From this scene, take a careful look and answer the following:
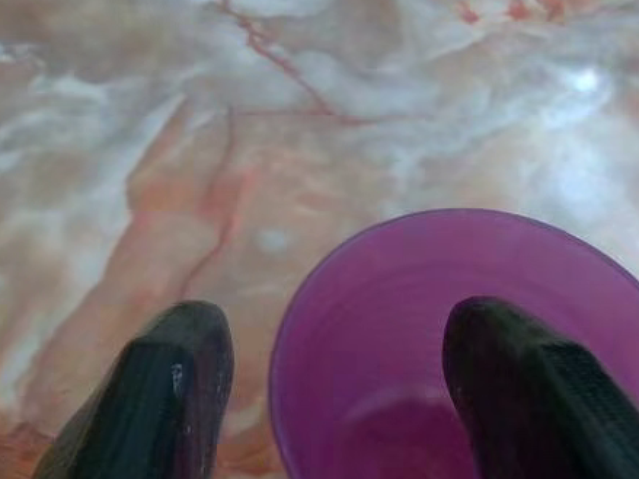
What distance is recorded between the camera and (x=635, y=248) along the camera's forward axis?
218mm

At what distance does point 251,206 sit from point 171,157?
4.5 cm

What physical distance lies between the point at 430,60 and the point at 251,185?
0.108m

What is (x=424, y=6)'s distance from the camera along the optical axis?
0.304 metres

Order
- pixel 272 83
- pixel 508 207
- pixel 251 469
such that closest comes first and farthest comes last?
pixel 251 469
pixel 508 207
pixel 272 83

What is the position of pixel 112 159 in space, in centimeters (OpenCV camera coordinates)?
(-8.9, -3.4, 24.9)

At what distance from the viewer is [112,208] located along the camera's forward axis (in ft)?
0.766

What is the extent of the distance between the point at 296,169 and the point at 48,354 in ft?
0.385

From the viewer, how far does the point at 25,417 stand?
184 mm

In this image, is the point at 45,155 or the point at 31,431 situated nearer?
the point at 31,431

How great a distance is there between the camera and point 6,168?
0.248 m

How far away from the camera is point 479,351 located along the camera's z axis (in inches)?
3.59

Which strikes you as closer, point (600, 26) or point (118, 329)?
point (118, 329)

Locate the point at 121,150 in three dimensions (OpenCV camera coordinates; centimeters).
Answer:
(-8.6, -3.8, 25.2)

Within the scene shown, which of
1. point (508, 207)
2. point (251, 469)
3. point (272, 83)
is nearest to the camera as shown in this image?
point (251, 469)

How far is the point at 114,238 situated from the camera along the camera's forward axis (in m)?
0.225

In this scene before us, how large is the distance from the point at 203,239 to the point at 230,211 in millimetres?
16

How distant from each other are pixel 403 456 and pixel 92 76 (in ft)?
0.737

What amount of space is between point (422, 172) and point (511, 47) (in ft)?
0.297

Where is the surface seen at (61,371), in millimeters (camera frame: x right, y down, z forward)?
(-88, 45, 193)

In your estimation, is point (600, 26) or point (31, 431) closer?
point (31, 431)

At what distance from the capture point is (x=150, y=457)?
2.28 inches

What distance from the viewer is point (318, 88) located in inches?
10.70
